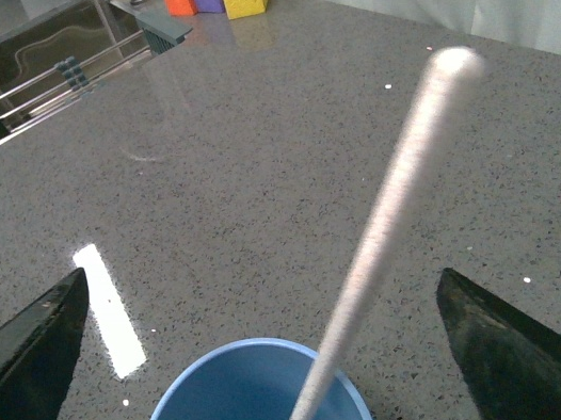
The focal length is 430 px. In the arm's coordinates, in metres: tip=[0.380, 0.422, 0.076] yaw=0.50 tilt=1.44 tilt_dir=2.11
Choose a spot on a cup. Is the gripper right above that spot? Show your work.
Cup: pixel (241, 387)
Going straight down, the gripper lands at: (300, 396)
Offset right in the picture ≈ -0.032 m
Offset up in the picture ≈ 0.029 m
Picture right, in the arm's axes = (cos(yaw), sin(yaw)) = (cos(0.50), sin(0.50)) = (0.878, 0.479)
Picture up, in the arm's axes = (-sin(yaw), cos(yaw)) = (-0.479, 0.878)
Move = offset right × picture right + offset up × picture up = -0.032 × (0.878, 0.479) + 0.029 × (-0.479, 0.878) = (-0.042, 0.010) m
New position = tip + move = (0.380, 0.422) + (-0.042, 0.010) = (0.338, 0.432) m
Length of the move = √((-0.042)² + 0.010²) = 0.043 m
Lined up (within 0.02 m)? 0.043 ≥ 0.02, so no
